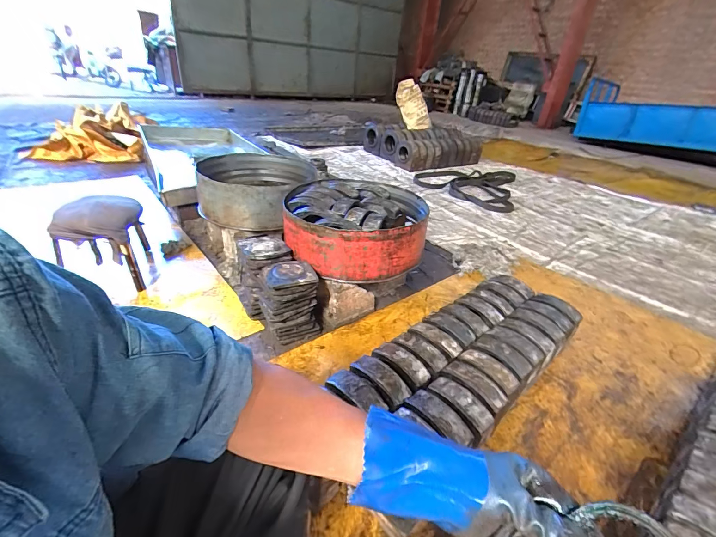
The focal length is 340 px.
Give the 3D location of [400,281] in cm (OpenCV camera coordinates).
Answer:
(20.6, 6.3, 165.7)

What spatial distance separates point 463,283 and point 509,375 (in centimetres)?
82.4

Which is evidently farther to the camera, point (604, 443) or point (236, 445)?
point (604, 443)

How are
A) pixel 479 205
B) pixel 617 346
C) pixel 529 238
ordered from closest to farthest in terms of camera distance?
pixel 617 346, pixel 529 238, pixel 479 205

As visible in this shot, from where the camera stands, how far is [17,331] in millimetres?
204

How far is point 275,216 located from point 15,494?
4.756ft

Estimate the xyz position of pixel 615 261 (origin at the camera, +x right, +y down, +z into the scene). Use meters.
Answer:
(1.543, -0.041, 2.038)

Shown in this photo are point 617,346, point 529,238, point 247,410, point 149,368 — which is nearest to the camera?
point 149,368

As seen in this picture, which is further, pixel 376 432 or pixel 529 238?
pixel 529 238

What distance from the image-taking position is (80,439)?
24.0cm

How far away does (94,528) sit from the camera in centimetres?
25.6

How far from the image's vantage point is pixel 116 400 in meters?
0.261

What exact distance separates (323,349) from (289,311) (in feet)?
0.638

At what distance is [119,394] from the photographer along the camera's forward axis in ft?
0.857

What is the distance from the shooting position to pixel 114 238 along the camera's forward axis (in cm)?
131.3

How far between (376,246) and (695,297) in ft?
5.648

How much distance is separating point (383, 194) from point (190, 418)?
1365mm

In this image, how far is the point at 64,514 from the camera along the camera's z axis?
0.789 ft

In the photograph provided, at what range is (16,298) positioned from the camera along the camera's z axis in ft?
0.679

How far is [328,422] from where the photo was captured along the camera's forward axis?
1.200 ft

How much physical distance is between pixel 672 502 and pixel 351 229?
3.362 feet

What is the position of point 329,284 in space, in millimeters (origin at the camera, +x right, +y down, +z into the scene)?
(-107, 60, 1289)

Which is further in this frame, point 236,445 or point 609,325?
point 609,325
